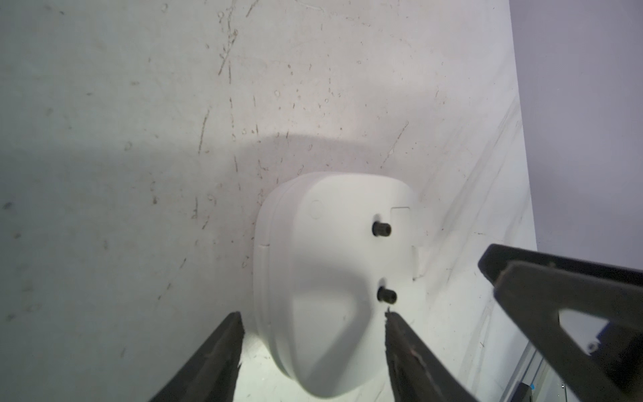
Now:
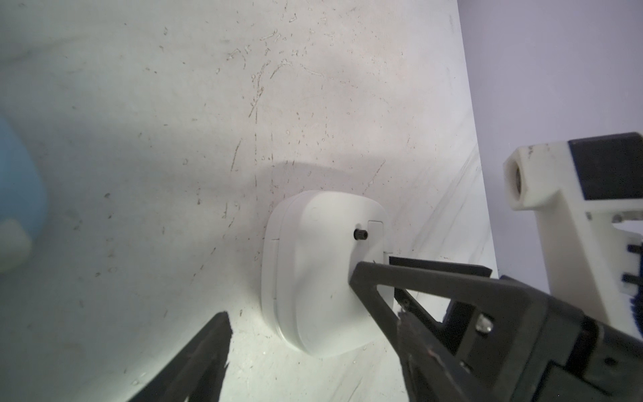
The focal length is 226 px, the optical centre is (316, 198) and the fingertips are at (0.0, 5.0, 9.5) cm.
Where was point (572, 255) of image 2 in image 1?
out of view
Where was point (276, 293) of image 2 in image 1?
[270, 317]
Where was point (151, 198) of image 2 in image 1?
[80, 203]
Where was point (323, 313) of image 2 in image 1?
[333, 340]
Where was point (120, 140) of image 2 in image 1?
[17, 123]
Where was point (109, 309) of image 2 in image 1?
[37, 359]
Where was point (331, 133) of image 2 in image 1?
[337, 90]
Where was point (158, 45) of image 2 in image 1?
out of view
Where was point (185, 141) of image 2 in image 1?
[123, 116]
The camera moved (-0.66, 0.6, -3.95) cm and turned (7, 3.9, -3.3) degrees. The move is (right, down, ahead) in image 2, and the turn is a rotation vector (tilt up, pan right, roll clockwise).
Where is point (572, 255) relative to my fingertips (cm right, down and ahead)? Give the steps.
Match in image 1: out of view, so can't triangulate
Depth by eye ~ 10.6 cm
Right of the camera ~ 12.1 cm
Down from the camera ~ 2.5 cm
From the fingertips = (right, down, depth) - fingertips = (12.1, 2.5, 10.6) - (0.0, 5.0, 9.5) = (12.1, -2.5, 1.1) cm
Would the fingertips close on that exact spot? no
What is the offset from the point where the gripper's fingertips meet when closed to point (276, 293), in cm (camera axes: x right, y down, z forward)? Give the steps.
Match in image 1: (270, 317)
Lens distortion: small
Corrected for the turn = (270, 317) rotated by (-7, -3.9, 3.3) degrees = (241, 354)
Parallax in y = 354 - 293 = 61 px
Pixels from centre = 354 - 198 = 156 px
Depth = (focal length * move down - pixels from centre * move ahead) / parallax = (226 * 0.6 - 156 * (-3.95)) / 61 = (135.6 - (-616.2)) / 61 = 751.8 / 61 = 12.3 cm
Right of the camera ~ -2.1 cm
Down from the camera ~ 4.9 cm
From the fingertips = (right, down, depth) - fingertips = (-2.1, 4.9, 12.3) - (0.0, 5.0, 9.5) = (-2.1, -0.1, 2.8) cm
Would the fingertips close on that exact spot? no
